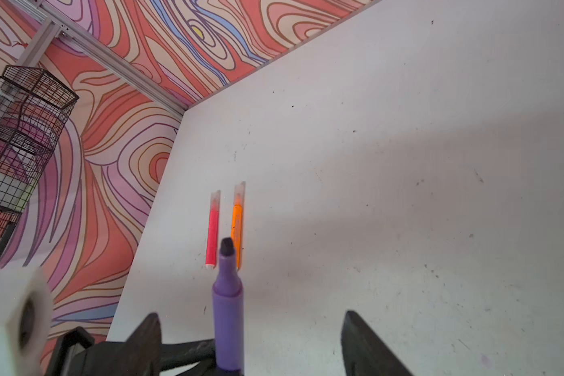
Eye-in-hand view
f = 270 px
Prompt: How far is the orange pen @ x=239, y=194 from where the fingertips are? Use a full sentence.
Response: The orange pen @ x=239, y=194 lies roughly 14.9 inches from the fingertips.

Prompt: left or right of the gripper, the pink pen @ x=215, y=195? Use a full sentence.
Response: To center on the pink pen @ x=215, y=195, the arm must translate left.

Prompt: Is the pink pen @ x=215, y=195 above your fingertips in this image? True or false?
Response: True.

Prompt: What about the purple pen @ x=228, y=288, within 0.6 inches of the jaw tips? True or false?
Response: false

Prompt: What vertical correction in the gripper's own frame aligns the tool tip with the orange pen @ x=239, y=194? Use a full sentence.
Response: For the arm to point straight at the orange pen @ x=239, y=194, its up/down shift in the tool frame is 6.2 inches down.

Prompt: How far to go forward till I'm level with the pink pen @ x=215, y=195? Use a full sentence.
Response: Depth-wise, along the approach, the pink pen @ x=215, y=195 lies in front of the fingers by 15.2 inches.

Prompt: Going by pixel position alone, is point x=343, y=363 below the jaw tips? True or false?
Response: True.

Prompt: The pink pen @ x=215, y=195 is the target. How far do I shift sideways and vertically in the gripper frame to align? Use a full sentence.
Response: The in-plane displacement from the gripper axis to the pink pen @ x=215, y=195 amounts to 2.2 inches left and 7.3 inches down.

